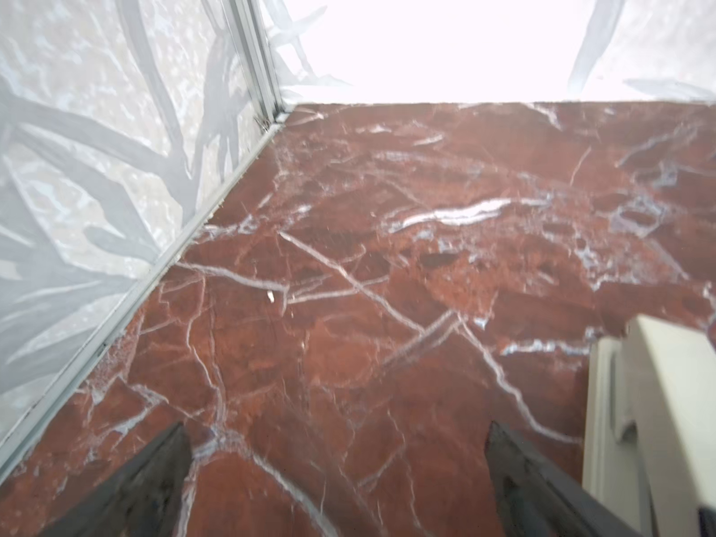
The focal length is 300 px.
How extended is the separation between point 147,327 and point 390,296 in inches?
6.80

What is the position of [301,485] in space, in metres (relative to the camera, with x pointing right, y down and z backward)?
(-0.028, 0.097, -0.143)

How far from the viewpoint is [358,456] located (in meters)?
0.149

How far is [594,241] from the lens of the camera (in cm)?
22.0

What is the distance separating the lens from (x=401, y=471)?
0.144m

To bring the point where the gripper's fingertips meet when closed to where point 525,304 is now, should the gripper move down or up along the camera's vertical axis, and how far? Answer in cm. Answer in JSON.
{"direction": "up", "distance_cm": 3.0}

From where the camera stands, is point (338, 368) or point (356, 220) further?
point (356, 220)

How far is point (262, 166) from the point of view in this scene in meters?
0.320

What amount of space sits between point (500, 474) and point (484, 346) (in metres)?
0.095

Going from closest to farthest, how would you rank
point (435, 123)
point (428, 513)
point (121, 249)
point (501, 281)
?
point (428, 513)
point (501, 281)
point (121, 249)
point (435, 123)

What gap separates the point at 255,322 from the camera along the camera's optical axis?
0.656 ft

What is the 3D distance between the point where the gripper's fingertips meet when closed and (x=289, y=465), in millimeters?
72

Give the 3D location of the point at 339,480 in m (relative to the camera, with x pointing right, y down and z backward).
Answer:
(-0.009, 0.094, -0.143)

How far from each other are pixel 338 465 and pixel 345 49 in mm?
428

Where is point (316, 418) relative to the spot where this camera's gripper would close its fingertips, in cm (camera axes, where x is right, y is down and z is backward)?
(-1.5, 2.4, -6.7)

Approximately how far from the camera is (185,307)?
0.212 metres

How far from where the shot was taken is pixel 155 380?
179mm

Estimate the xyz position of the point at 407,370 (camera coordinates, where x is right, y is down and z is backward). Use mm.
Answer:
(27, 54, -173)

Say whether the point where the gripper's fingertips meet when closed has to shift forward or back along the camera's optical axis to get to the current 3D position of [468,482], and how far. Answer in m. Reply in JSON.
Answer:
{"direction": "forward", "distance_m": 0.046}

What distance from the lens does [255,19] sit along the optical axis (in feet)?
1.215

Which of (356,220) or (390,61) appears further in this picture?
(390,61)

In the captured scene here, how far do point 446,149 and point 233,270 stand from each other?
23.0 cm

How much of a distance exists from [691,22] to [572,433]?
392 mm

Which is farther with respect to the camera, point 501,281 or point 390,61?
point 390,61

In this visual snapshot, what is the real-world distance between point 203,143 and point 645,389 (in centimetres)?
42.6

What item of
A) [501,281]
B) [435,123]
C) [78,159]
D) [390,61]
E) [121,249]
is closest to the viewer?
[501,281]

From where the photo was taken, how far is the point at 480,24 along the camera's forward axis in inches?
13.44
